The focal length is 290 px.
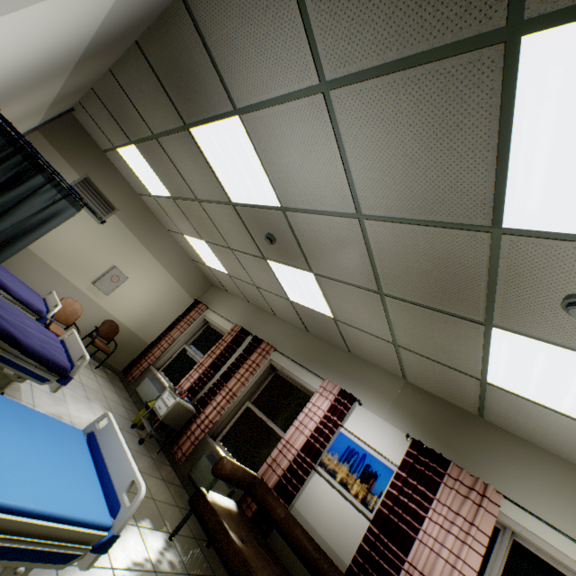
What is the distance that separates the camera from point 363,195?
2291 mm

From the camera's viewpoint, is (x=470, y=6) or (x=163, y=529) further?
(x=163, y=529)

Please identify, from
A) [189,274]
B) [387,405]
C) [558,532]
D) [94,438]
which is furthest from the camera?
[189,274]

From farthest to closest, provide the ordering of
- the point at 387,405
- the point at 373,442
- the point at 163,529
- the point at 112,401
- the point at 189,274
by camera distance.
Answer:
1. the point at 189,274
2. the point at 112,401
3. the point at 387,405
4. the point at 373,442
5. the point at 163,529

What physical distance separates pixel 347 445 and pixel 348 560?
118cm

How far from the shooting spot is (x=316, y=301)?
441cm

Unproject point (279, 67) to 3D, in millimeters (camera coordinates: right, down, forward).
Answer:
(-58, -1495, 1957)

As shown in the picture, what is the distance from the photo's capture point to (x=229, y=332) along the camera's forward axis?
21.2ft

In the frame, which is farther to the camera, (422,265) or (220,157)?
(220,157)

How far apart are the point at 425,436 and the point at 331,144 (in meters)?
3.74

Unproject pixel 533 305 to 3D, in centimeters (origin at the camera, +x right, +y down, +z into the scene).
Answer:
(171, 12, 201)

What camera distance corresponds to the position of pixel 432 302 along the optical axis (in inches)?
105

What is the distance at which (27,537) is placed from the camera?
1.39 metres

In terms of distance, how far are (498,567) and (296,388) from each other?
10.5ft

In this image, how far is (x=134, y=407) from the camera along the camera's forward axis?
6.07m

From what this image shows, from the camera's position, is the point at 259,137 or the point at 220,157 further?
the point at 220,157

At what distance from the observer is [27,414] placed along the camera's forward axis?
6.51 feet

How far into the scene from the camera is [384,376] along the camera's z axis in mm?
4539

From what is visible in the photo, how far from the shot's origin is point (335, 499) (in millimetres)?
3695

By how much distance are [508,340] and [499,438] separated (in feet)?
6.17

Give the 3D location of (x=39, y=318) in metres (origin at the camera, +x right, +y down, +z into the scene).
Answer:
(-3.74, 0.45, 4.33)

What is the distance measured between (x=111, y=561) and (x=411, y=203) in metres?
3.64

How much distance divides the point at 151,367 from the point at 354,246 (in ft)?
19.6
